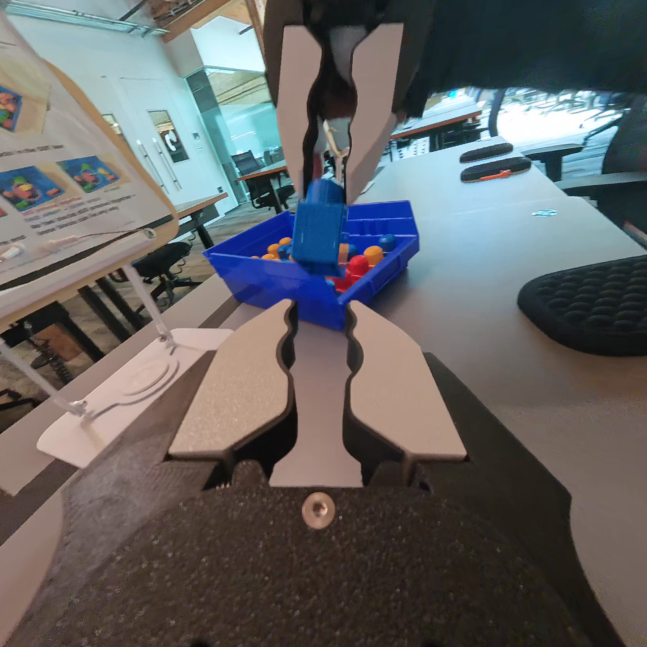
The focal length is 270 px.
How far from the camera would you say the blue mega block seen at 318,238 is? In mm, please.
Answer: 173 millimetres.
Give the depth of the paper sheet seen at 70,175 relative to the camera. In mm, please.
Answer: 297 millimetres.
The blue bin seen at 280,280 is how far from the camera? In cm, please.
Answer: 35.9 centimetres.
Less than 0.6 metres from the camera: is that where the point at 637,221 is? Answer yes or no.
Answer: No.
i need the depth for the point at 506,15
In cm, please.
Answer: 19.7 centimetres.
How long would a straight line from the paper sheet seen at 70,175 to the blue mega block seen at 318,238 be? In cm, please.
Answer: 31.9 centimetres.
